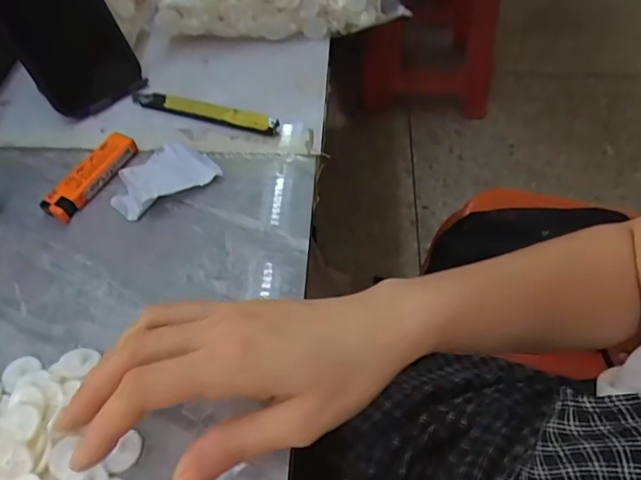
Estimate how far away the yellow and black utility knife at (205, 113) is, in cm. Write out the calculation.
Opposite edges: (132, 95), (278, 127)
True span parallel to the image plane: about 12.2 cm
Apparent span = sqrt((278 - 132)^2 + (127 - 95)^2) = 149 px
Focal length: about 500 px
Depth = focal length * true span / apparent span = 500 * 12.2 / 149 = 40.9 cm
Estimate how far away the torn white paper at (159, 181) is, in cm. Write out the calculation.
Opposite edges: (110, 204), (206, 155)
True span parallel to the image plane: about 7.9 cm
Apparent span = sqrt((206 - 110)^2 + (204 - 155)^2) = 108 px
Depth = focal length * true span / apparent span = 500 * 7.9 / 108 = 36.6 cm
